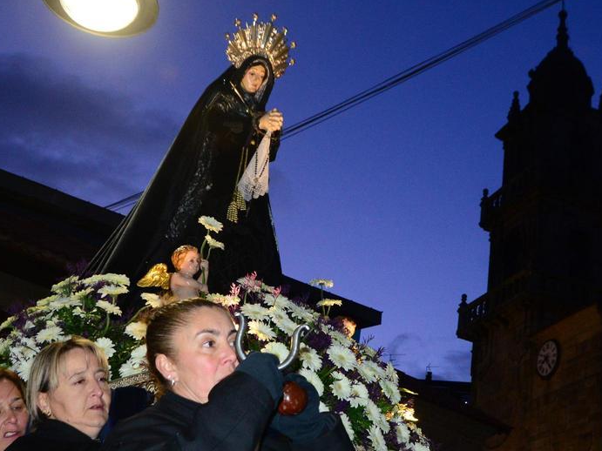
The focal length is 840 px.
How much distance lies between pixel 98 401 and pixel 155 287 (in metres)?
1.72

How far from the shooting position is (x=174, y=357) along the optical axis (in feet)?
8.92

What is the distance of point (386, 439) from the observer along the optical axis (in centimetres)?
369

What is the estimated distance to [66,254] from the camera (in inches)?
460

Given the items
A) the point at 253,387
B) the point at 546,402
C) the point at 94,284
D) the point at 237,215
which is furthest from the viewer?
the point at 546,402

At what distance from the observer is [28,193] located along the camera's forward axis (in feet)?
57.4

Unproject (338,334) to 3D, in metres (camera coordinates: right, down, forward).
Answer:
(0.18, 0.52, 3.93)

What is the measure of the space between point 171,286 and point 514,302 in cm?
2760

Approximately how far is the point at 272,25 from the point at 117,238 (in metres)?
1.99

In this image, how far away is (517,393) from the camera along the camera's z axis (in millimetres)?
29161

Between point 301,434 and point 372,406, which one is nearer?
point 301,434

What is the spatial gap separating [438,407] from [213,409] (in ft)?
62.9

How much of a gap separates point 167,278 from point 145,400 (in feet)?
4.58

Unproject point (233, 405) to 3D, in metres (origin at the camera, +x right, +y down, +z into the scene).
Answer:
(-0.18, 0.47, 2.20)

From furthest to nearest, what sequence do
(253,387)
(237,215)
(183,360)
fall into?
(237,215), (183,360), (253,387)

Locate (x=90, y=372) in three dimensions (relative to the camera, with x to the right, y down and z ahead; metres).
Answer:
(-0.79, 0.55, 3.18)

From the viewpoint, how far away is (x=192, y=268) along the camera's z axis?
4.79 metres

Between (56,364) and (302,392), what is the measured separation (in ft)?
4.11

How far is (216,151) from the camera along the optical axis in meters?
5.75

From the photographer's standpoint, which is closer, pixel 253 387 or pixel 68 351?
pixel 253 387

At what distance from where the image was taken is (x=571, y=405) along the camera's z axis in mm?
25806

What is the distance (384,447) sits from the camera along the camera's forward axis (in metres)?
3.50

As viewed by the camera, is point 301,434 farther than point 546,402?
No
